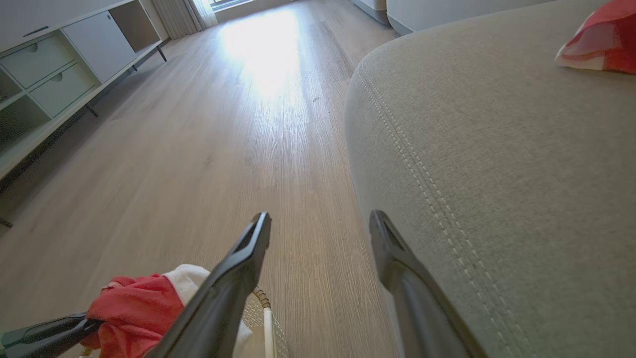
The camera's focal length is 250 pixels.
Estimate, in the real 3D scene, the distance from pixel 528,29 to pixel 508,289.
29.0 centimeters
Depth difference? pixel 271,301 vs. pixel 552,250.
35.6 centimeters
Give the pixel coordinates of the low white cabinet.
49,75
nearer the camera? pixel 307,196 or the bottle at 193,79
There isn't a bottle in this view.
